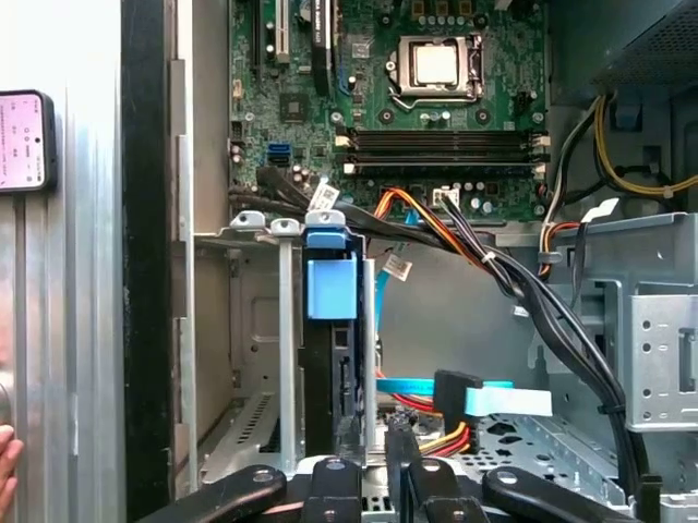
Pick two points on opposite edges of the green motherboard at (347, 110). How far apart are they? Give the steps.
Actual size ≈ 24.4 cm
Edge pixels: (230, 110), (545, 110)
Size in pixels = 545 - 230 = 315 px
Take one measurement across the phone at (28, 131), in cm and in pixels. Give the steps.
Actual size ≈ 7.8 cm
Edge pixels: (28, 90), (28, 191)
Size in pixels = 191 - 90 = 101 px
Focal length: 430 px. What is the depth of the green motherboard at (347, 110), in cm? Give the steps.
Distance from the camera = focal length · actual size / size in pixels = 430 · 24.4 / 315 = 33.3 cm
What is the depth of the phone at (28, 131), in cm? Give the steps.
Distance from the camera = focal length · actual size / size in pixels = 430 · 7.8 / 101 = 33.2 cm
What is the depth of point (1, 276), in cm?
34.1
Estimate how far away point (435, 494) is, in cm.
9.8
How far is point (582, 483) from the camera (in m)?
0.225
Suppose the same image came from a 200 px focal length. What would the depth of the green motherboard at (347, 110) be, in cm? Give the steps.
Distance from the camera = focal length · actual size / size in pixels = 200 · 24.4 / 315 = 15.5 cm
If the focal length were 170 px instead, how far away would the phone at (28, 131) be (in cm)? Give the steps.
Distance from the camera = focal length · actual size / size in pixels = 170 · 7.8 / 101 = 13.1 cm
